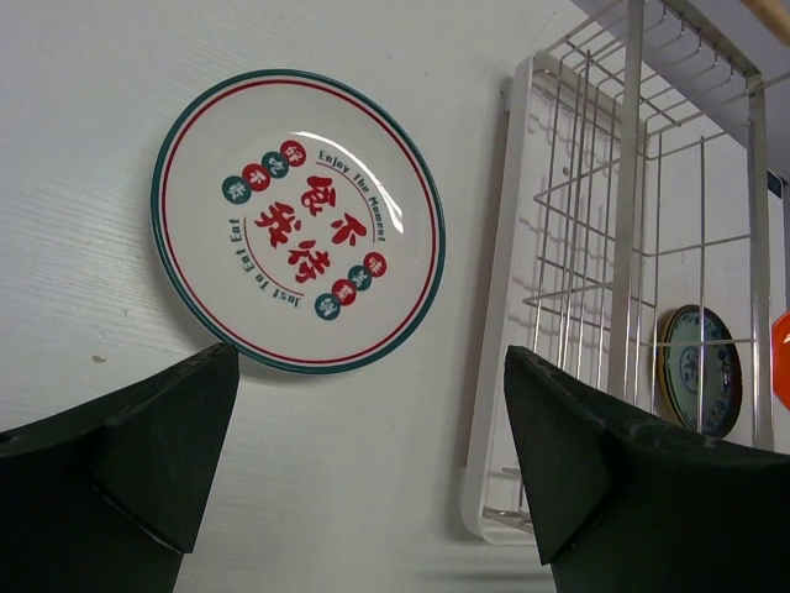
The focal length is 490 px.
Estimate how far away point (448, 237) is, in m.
0.409
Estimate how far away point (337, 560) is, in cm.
32.5
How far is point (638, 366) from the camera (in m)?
0.511
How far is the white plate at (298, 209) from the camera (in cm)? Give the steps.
Actual span ≈ 19.5 cm
Edges: (298, 72), (298, 371)
Apparent span = 371 - 72 = 299 px
Distance from the camera = focal length · actual span / apparent span = 490 · 19.5 / 299 = 32.0 cm
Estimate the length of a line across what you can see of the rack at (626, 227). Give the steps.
Actual span ≈ 21.3 cm
Edges: (494, 268), (769, 280)
Apparent span = √((769 - 494)² + (280 - 268)²) = 275 px
